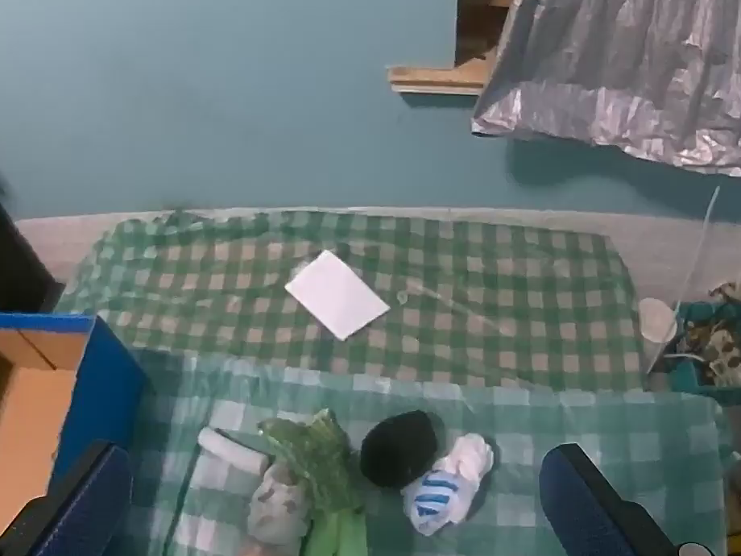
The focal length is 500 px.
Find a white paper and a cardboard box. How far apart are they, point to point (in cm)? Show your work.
White paper: pixel (324, 286), depth ≈ 95.5 cm
Cardboard box: pixel (12, 399), depth ≈ 49.7 cm
Difference in the image plane ≈ 39.6 cm
Depth difference = 95.5 - 49.7 = 45.8 cm
Total distance = √(difference in the image plane² + depth difference²) = √(39.6² + 45.8²) = 60.5 cm
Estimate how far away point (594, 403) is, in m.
0.432
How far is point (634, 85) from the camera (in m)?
0.632
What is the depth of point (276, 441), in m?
0.397
